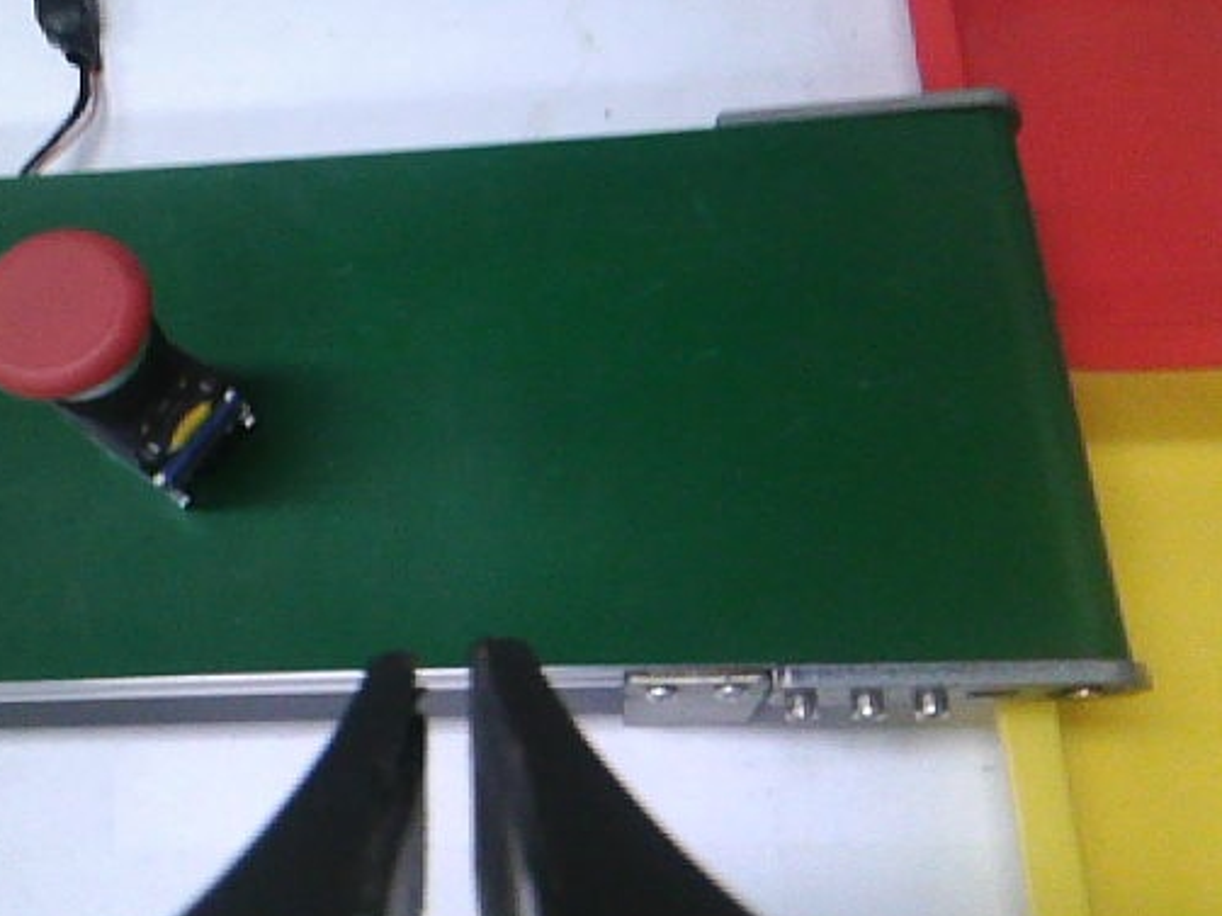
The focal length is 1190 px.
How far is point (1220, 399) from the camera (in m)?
0.33
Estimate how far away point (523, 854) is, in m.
0.08
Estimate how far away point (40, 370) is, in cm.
23.5
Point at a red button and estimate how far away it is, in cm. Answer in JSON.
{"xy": [57, 319], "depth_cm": 23.9}
